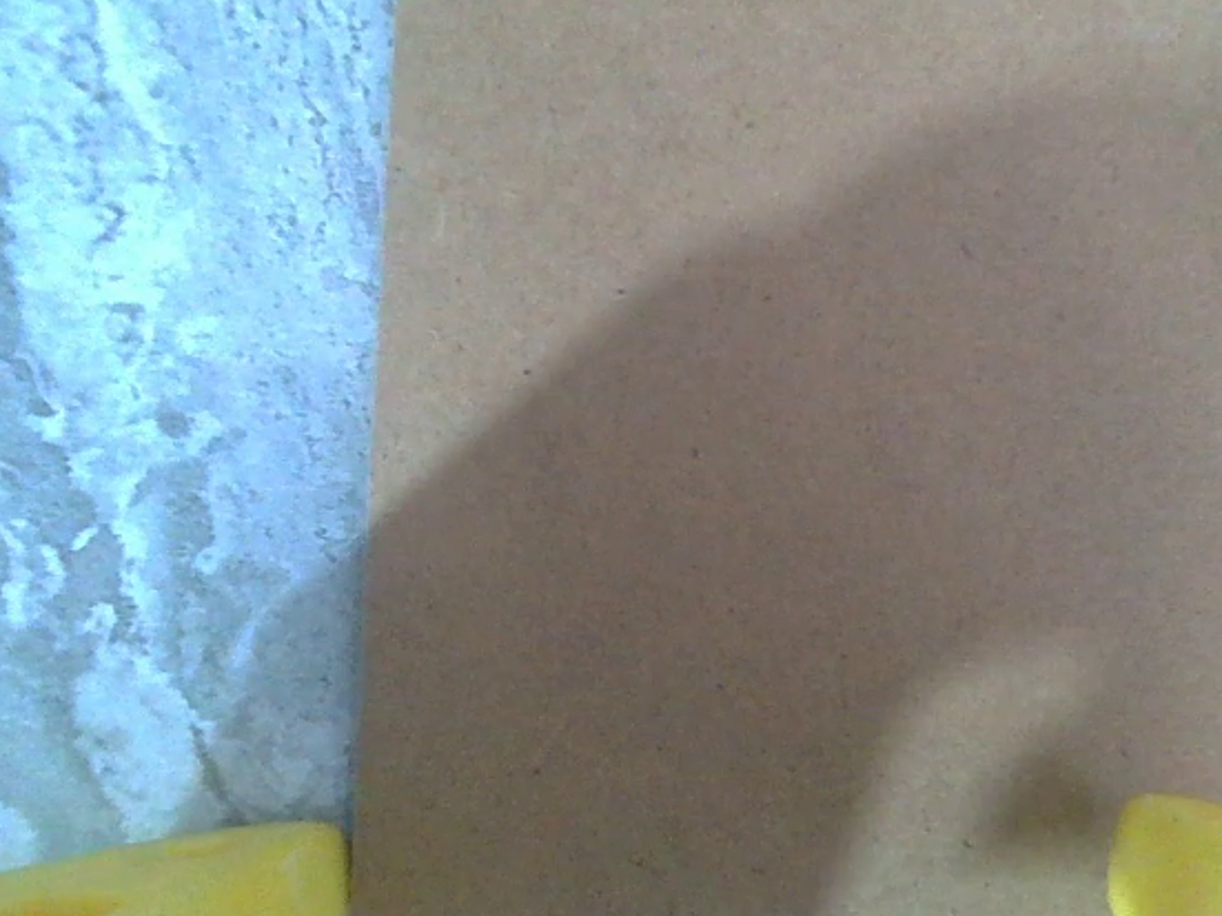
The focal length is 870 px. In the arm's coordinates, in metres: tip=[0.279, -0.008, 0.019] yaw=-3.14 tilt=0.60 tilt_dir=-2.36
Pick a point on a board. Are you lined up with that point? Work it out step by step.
Board: at (877, 429)
Going straight down, the gripper lands at: (714, 839)
Gap right in the image ≈ 0.017 m
Gap up in the image ≈ 0.044 m
Image right, in the arm's axes = (cos(yaw), sin(yaw)) = (cos(-3.14), sin(-3.14)) = (-1.000, -0.002)
Image up, in the arm's axes = (-sin(yaw), cos(yaw)) = (0.002, -1.000)
Move = gap right * image right + gap up * image up = 0.017 * (-1.000, -0.002) + 0.044 * (0.002, -1.000) = (-0.017, -0.044) m
Target = tip + move = (0.279, -0.008) + (-0.017, -0.044) = (0.262, -0.052) m
Length of the move = sqrt((-0.017)^2 + (-0.044)^2) = 0.047 m
Lined up (within 0.02 m)? 0.047 >= 0.02, so no
